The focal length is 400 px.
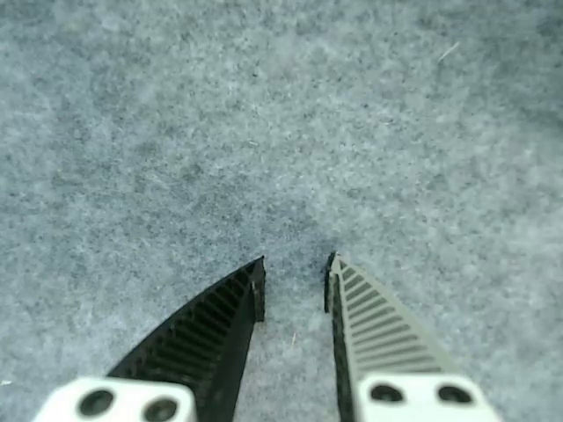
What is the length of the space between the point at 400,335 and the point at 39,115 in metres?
0.122

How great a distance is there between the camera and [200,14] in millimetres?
117

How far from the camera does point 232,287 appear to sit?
0.111 metres

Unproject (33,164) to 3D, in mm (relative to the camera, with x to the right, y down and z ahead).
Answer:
(-78, -14, 126)

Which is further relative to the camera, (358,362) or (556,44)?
(556,44)

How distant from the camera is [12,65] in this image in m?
0.122

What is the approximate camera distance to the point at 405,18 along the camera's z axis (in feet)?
0.373

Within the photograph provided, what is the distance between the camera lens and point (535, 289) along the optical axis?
4.70 inches

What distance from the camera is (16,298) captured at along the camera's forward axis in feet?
0.432

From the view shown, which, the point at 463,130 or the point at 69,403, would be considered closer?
the point at 69,403

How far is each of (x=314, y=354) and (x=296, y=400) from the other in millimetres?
16

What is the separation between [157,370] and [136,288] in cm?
5.2

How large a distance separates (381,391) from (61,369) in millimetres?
113

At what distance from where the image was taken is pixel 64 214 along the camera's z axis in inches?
5.01

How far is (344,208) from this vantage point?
4.77 inches

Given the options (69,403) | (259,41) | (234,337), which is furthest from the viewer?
(259,41)

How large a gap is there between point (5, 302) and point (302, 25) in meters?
0.130

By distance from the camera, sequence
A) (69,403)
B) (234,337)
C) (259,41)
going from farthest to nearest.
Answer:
(259,41), (234,337), (69,403)

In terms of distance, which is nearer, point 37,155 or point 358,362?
point 358,362

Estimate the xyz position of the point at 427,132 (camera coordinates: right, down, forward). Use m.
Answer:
(0.043, -0.023, 0.117)

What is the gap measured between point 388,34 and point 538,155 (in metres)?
0.056

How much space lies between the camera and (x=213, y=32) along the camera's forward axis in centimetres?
11.8

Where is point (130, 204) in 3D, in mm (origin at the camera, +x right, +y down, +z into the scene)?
(-47, -1, 126)
